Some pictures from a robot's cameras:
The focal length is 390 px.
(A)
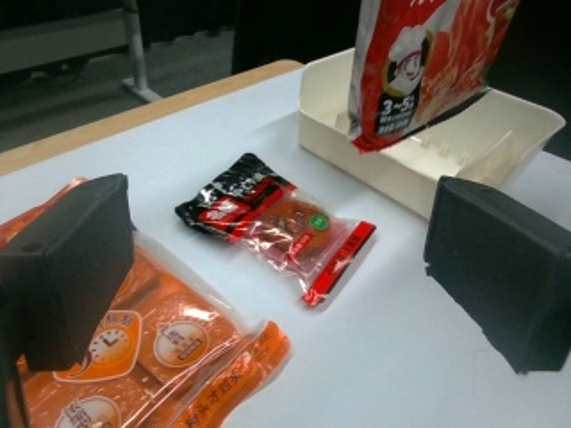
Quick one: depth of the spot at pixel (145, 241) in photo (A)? 32.8cm.
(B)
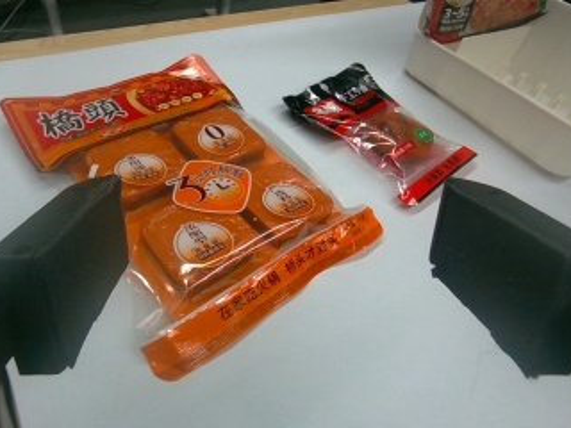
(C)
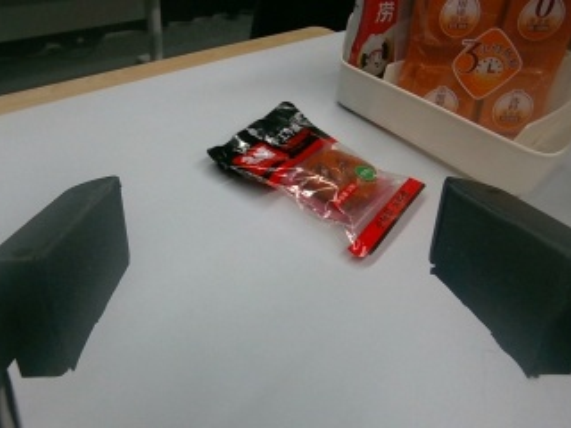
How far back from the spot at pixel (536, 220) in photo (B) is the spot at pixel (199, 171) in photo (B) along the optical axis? 19.3cm.
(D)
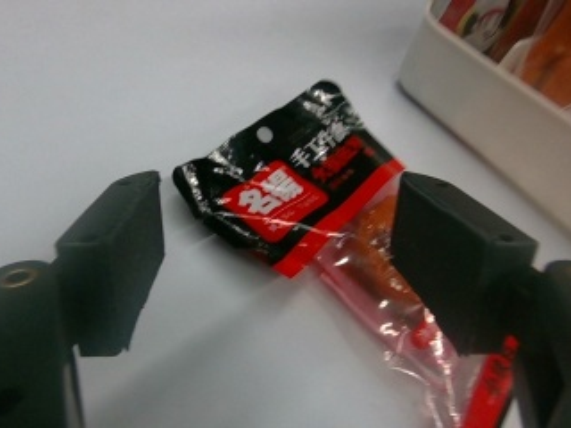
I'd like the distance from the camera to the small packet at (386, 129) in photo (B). 35.0cm.
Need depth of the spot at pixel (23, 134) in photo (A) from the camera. 155.9cm.
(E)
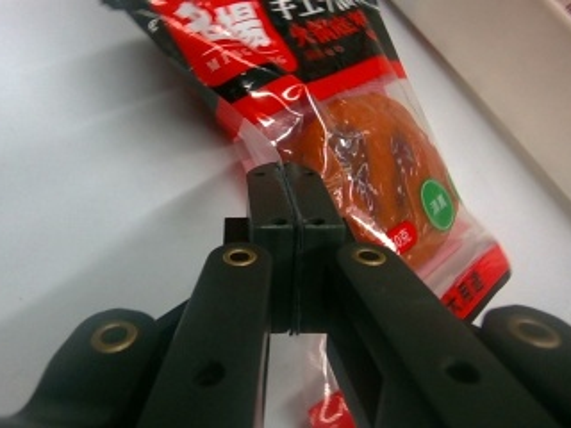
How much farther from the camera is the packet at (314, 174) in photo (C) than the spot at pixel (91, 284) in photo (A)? 23.5cm.
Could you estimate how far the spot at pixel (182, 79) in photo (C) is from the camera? 43.7cm.
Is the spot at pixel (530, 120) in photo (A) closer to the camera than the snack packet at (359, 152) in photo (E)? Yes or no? No.
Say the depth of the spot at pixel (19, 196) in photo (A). 35.6cm.
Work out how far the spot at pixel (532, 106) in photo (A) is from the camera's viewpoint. 40.4cm.
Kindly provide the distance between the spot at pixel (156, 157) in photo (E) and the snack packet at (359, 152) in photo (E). 5.9cm.
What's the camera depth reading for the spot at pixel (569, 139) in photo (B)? 34.8cm.
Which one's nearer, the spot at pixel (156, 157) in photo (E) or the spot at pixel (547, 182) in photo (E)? The spot at pixel (156, 157) in photo (E).
